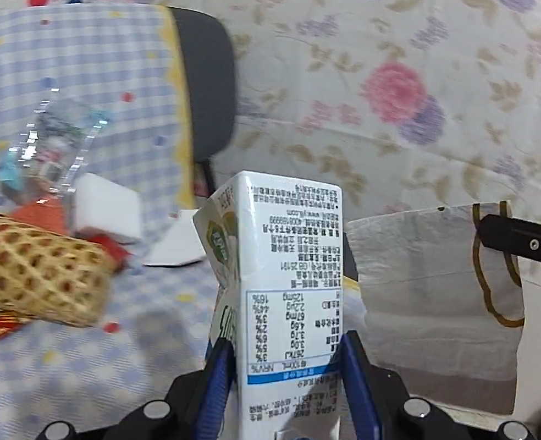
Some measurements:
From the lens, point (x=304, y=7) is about 54 centimeters away.
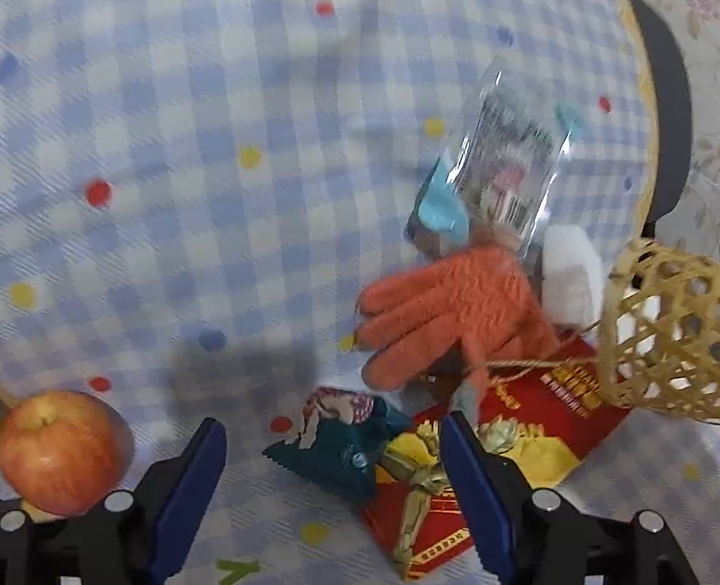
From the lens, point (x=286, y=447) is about 17 centimeters away.
